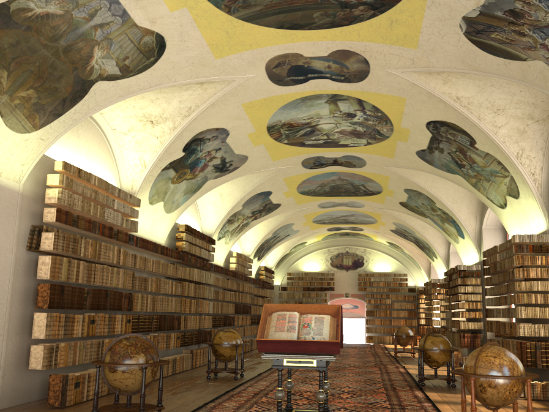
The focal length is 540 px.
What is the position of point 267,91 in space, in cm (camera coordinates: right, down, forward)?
(-17, -290, 1384)

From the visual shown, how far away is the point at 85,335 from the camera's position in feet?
38.6

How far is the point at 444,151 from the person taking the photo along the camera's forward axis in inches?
629

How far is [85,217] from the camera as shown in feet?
40.7

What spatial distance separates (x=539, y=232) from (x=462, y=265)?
22.9ft

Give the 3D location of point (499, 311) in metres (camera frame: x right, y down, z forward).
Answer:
(6.13, 2.89, 14.63)

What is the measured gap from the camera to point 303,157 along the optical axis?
64.4 ft

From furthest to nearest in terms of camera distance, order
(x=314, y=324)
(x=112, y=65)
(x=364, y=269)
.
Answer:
(x=364, y=269)
(x=112, y=65)
(x=314, y=324)

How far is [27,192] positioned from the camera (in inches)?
429

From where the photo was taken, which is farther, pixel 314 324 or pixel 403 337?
pixel 403 337

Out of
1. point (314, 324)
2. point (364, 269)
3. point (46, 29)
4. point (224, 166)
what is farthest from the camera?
point (364, 269)

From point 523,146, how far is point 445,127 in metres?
2.04

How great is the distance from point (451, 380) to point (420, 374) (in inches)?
38.8

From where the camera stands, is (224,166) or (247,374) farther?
(224,166)

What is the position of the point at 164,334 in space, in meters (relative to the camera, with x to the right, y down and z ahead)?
(-3.34, 3.90, 16.44)

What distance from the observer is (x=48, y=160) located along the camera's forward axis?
11.6m

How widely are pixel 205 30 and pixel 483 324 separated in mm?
15703

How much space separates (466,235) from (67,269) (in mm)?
15745

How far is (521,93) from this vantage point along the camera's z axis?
12.1m

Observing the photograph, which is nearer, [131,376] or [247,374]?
[131,376]

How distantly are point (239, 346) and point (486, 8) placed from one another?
419 inches

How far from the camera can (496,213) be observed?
1677cm

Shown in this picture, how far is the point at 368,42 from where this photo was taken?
11.3m
